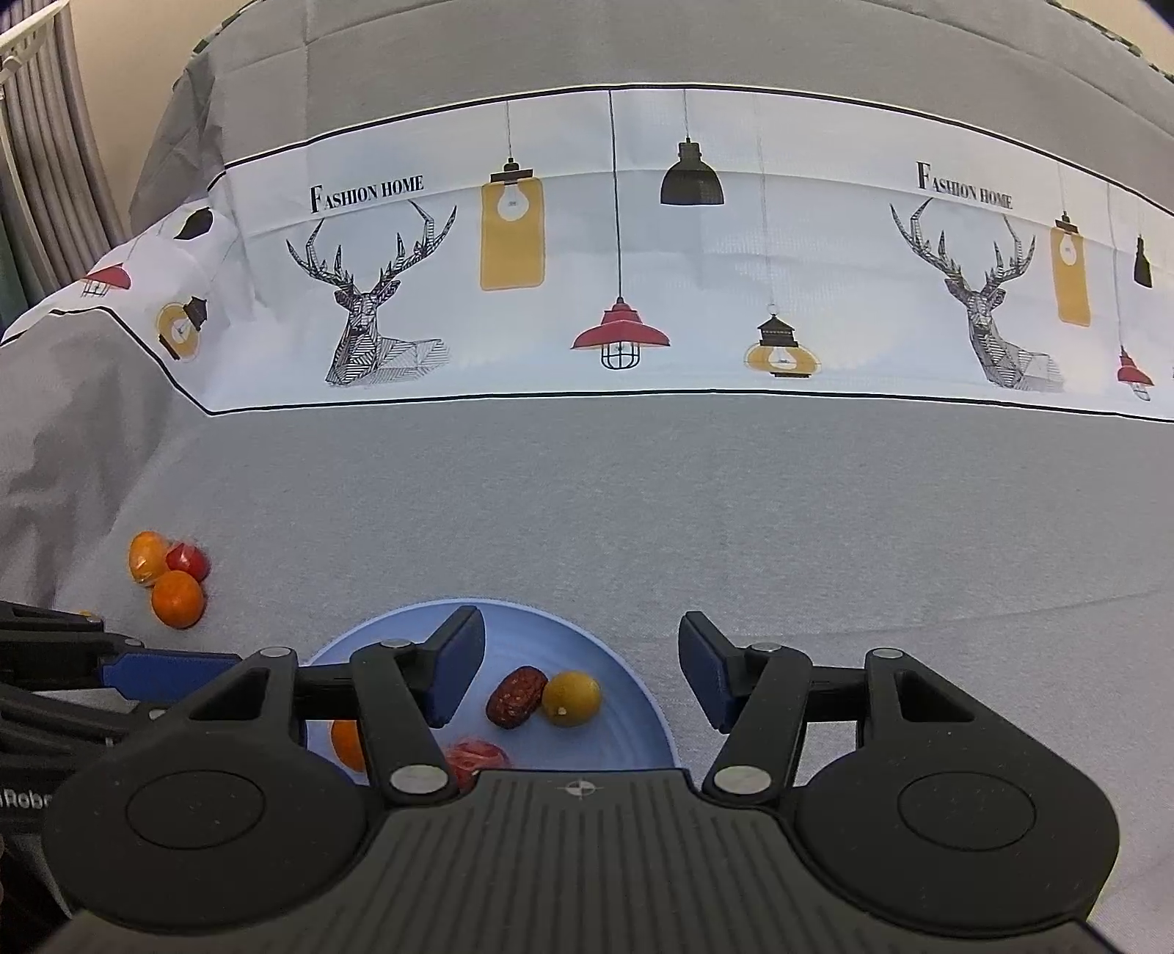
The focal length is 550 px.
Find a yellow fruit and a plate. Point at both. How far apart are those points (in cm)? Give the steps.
Yellow fruit: pixel (572, 697), depth ≈ 22.8 cm
Plate: pixel (629, 733), depth ≈ 22.3 cm
Difference in the image plane ≈ 3.0 cm
Depth difference = 22.8 - 22.3 = 0.5 cm
Total distance = √(difference in the image plane² + depth difference²) = √(3.0² + 0.5²) = 3.0 cm
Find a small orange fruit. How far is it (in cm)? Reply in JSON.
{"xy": [148, 548], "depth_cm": 30.1}
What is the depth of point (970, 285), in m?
0.418
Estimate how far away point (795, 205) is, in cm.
42.5
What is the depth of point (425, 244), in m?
0.480
